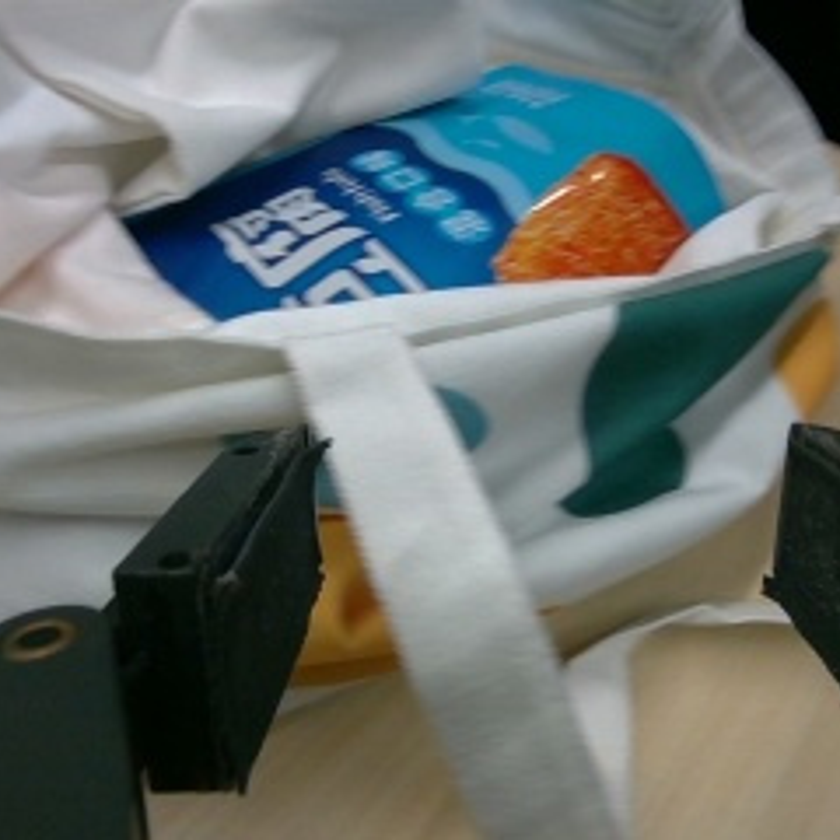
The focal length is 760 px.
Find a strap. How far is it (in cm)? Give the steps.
Location: (477, 652)
Edge pixels: (390, 617), (512, 564)
Apparent span = √((512 - 390)² + (617 - 564)²) = 133 px
Real span ≈ 2.2 cm
Depth = focal length × real span / apparent span = 760 × 2.2 / 133 = 12.6 cm
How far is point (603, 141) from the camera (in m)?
0.265
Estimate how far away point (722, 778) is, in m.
0.220
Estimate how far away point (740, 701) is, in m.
0.237
